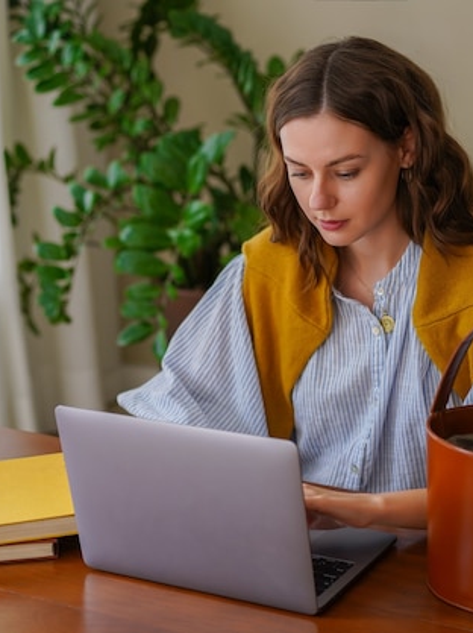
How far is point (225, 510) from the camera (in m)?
1.318
